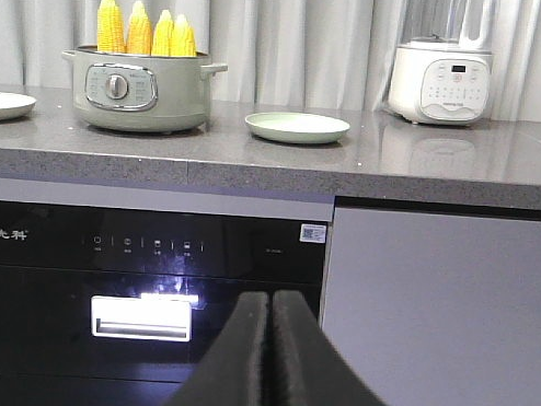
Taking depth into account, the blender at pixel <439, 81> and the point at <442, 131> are 11.1 cm apart.
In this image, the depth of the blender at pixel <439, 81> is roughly 119.8 cm.
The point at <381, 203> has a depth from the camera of 85.3 cm.
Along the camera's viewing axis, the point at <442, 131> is 120.7 cm out.
